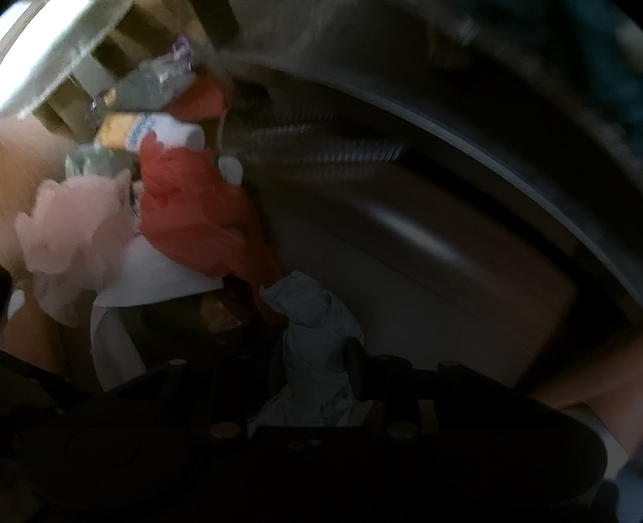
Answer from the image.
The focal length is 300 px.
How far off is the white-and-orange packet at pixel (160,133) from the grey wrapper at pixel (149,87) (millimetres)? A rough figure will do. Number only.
61
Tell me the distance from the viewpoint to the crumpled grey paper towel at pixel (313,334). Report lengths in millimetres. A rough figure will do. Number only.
129
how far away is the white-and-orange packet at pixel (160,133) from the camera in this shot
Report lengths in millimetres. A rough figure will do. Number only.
239
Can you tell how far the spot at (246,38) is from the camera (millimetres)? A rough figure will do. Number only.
161
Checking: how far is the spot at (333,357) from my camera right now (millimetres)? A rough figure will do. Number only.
129
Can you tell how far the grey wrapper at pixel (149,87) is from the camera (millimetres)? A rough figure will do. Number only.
227
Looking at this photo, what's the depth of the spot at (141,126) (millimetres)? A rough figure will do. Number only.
237
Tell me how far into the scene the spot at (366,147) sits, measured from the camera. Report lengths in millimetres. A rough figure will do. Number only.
268
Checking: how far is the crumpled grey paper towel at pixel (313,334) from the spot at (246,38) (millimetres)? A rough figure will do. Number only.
204
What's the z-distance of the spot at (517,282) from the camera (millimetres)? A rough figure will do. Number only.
250
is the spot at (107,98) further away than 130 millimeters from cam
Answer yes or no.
yes
